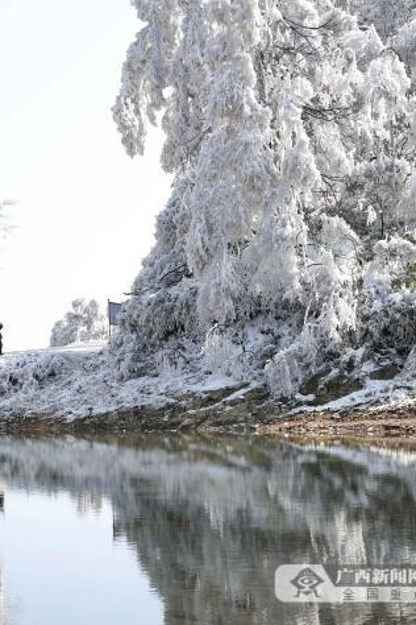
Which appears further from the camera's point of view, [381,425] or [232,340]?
[232,340]

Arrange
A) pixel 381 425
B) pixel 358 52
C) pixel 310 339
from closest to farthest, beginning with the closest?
pixel 381 425
pixel 310 339
pixel 358 52

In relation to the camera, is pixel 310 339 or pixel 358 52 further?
pixel 358 52

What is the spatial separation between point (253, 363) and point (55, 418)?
8241 millimetres

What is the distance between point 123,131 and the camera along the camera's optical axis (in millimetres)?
40007

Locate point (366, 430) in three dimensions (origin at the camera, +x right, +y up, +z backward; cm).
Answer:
(380, -283, -2586)

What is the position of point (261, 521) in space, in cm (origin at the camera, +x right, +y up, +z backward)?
(64, -250, -1282)

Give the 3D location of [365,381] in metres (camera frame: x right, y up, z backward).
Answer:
(4.43, -1.96, -30.45)

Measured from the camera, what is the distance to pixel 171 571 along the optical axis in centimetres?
1011

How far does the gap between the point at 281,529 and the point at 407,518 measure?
1.48m

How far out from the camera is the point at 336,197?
3544 cm

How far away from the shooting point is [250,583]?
932cm

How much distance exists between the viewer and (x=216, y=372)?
34.5 metres

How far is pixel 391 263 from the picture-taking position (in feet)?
110

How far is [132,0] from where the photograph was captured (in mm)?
39093

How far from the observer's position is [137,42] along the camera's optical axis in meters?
38.9

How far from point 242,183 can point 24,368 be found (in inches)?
582

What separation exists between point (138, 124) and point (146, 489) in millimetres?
25191

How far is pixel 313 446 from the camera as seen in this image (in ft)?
77.0

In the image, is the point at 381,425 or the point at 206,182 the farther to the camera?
the point at 206,182

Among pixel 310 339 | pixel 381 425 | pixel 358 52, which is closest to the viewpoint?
pixel 381 425

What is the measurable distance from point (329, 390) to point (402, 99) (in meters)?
10.5

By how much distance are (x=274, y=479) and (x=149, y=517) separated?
386 cm
